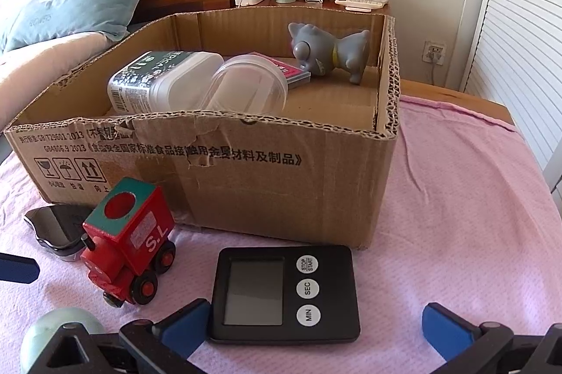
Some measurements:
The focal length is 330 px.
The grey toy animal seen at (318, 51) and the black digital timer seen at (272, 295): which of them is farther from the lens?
grey toy animal
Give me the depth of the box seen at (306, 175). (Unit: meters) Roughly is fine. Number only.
0.14
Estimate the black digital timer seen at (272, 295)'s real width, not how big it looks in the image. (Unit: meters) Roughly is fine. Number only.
0.07
